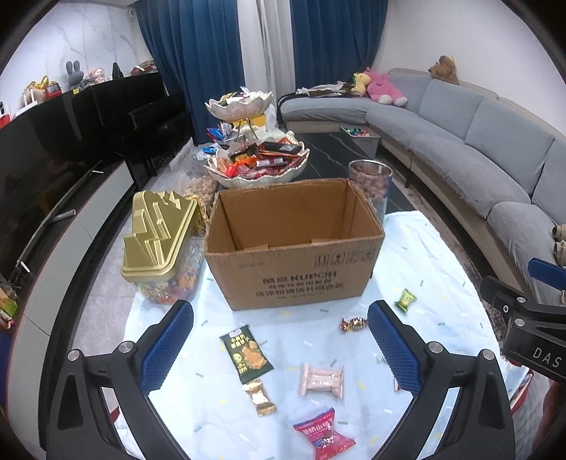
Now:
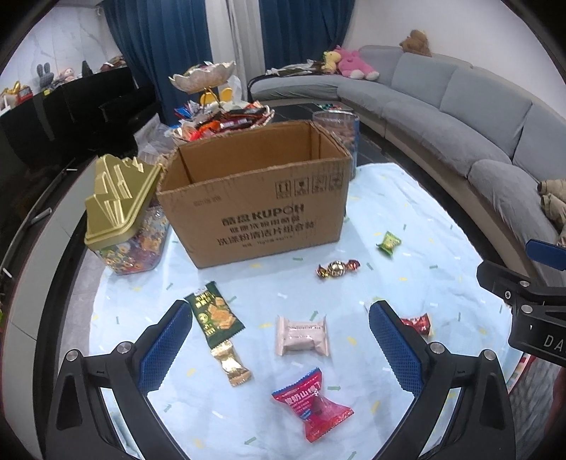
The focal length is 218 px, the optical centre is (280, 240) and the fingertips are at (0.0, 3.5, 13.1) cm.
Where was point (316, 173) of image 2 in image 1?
[352, 249]
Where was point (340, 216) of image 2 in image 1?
[366, 278]
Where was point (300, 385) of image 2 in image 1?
[316, 420]
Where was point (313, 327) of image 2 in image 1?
[332, 375]
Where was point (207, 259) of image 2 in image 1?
[242, 305]
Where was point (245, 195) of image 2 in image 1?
[287, 262]
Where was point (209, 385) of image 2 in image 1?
[238, 414]
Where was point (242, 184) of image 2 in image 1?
[285, 255]
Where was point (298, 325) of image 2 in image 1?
[320, 373]
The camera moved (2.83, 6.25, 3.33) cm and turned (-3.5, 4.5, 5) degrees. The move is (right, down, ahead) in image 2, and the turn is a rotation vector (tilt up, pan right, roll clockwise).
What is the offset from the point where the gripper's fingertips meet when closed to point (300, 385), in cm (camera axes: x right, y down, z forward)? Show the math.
Same point in image 1: (316, 420)
Lens distortion: too large to triangulate
Depth by eye ≈ 18.8 cm
Right of the camera ≈ 2.0 cm
Down from the camera ≈ 15.0 cm
From the fingertips = (right, down, depth) - fingertips = (2.0, 15.0, 18.8) - (0.0, 3.5, 13.1) = (2.0, 11.5, 5.7) cm
Between the fingers? no
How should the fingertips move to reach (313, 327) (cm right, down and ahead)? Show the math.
Same point in image 1: (332, 375)
Lens distortion: too large to triangulate
Depth by eye ≈ 22.9 cm
Right of the camera ≈ 3.7 cm
Down from the camera ≈ 9.7 cm
From the fingertips = (right, down, depth) - fingertips = (3.7, 9.7, 22.9) - (0.0, 3.5, 13.1) = (3.7, 6.2, 9.8) cm
Between the fingers? no
